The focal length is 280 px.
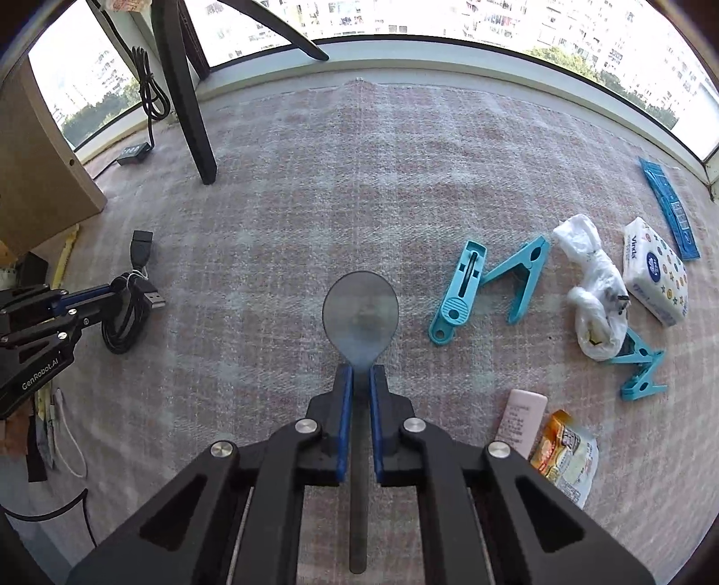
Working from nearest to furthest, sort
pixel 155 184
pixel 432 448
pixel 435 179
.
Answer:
pixel 432 448 < pixel 435 179 < pixel 155 184

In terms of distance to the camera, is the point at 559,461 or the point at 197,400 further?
the point at 197,400

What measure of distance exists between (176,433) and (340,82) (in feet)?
1.006

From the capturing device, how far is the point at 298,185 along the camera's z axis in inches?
6.50

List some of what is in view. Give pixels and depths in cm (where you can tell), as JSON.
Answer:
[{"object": "plastic bag", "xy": [593, 306], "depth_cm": 10.2}, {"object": "snack packet", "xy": [566, 455], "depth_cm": 9.3}, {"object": "pink tube", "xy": [524, 421], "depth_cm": 10.0}, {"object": "tissue pack", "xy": [656, 275]}, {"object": "grey long-handled spoon", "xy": [361, 315], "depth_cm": 12.2}]

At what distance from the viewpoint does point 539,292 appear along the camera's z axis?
0.134 m

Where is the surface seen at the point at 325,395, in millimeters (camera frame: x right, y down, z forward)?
(-13, 35, 99)

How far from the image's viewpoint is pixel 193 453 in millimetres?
125

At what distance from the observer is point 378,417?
86 millimetres

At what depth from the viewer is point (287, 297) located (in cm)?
14.5

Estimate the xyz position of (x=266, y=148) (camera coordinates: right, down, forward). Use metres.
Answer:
(-0.071, -0.115, 0.179)

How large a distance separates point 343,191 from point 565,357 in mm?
164

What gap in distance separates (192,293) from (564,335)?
0.738ft

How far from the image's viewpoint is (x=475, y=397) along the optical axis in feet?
0.404

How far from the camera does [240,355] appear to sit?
0.139 metres

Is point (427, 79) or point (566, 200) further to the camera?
point (427, 79)

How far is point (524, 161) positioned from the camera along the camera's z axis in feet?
0.519

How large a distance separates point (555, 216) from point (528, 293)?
0.237 feet
